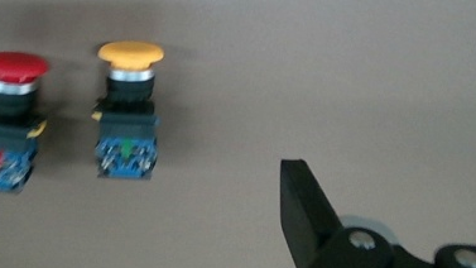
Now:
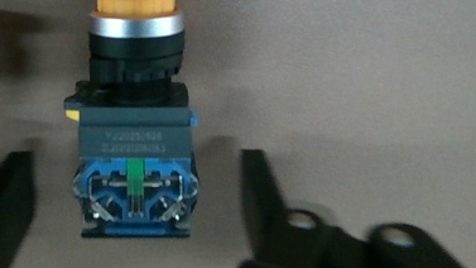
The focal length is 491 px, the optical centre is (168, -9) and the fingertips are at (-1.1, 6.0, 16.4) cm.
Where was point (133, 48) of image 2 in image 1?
[128, 86]
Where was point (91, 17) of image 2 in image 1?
[108, 69]
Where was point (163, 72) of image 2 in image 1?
[142, 98]
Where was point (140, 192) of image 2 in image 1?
[127, 156]
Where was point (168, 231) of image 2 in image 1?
[141, 176]
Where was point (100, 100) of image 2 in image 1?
[110, 109]
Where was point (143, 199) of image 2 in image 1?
[129, 159]
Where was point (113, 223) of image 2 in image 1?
[113, 171]
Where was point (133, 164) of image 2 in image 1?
[125, 142]
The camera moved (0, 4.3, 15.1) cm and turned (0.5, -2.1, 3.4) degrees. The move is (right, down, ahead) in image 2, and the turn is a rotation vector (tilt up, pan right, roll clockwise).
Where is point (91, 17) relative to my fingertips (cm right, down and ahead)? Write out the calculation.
Same point in image 1: (108, 69)
Lens distortion: small
Corrected for the turn = (108, 69) rotated by (-0.5, 2.1, -3.4) degrees = (131, 76)
Shift in y = 76 - 17 = 59 px
Pixels from centre = 76 - (-9) = 85 px
Depth = (focal length × move down - pixels from centre × move ahead) / shift = (491 × 4.3 - 85 × 15.1) / 59 = (2111.3 - 1283.5) / 59 = 827.8 / 59 = 14.0 cm
Right of the camera = (x - centre x) × depth / focal length = (91 - 168) × 14.0 / 491 = -2.2 cm
Down from the camera = (y - centre y) × depth / focal length = (17 - (-9)) × 14.0 / 491 = 0.7 cm
From the fingertips = (right, down, depth) - fingertips = (-2.2, 0.7, 14.0) - (-1.1, 6.0, 16.4) = (-1.1, -5.3, -2.4) cm
Between the fingers? no
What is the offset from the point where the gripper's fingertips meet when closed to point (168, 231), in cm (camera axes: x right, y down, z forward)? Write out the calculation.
Same point in image 1: (141, 176)
Lens distortion: small
Corrected for the turn = (141, 176) rotated by (-0.5, 2.1, -3.4) degrees = (170, 181)
Shift in y = 181 - 231 = -50 px
Pixels from centre = 181 - (-9) = 190 px
Depth = (focal length × move down - pixels from centre × move ahead) / shift = (491 × 4.3 - 190 × 15.1) / (-50) = (2111.3 - 2869) / (-50) = -757.7 / (-50) = 15.2 cm
Right of the camera = (x - centre x) × depth / focal length = (168 - 168) × 15.2 / 491 = 0.0 cm
Down from the camera = (y - centre y) × depth / focal length = (231 - (-9)) × 15.2 / 491 = 7.4 cm
From the fingertips = (right, down, depth) - fingertips = (0.0, 7.4, 15.2) - (-1.1, 6.0, 16.4) = (1.1, 1.4, -1.2) cm
Between the fingers? maybe
